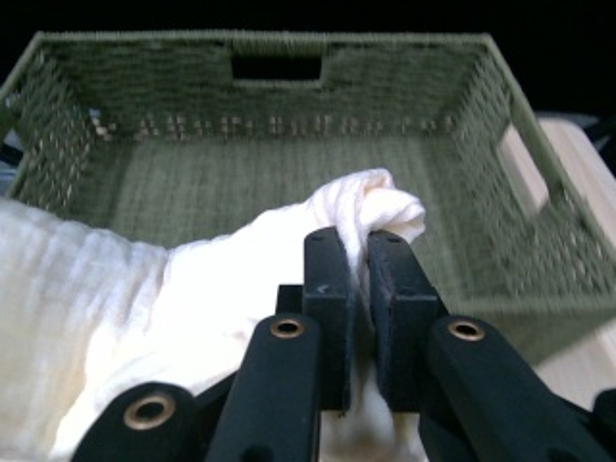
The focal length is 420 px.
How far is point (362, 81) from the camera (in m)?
0.389
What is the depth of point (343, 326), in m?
0.075
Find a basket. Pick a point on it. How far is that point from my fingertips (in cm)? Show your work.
Where the fingertips would meet: at (342, 255), depth: about 11.2 cm
Basket: at (564, 260), depth: about 26.6 cm
Forward = object depth - fingertip depth = 26.6 - 11.2 = 15.4 cm
Right of the fingertips: about 15.5 cm
Down from the fingertips: about 1.3 cm
Straight-line distance = sqrt(forward^2 + right^2 + down^2) = sqrt(15.4^2 + 15.5^2 + 1.3^2) = 21.9 cm
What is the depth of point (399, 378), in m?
0.077
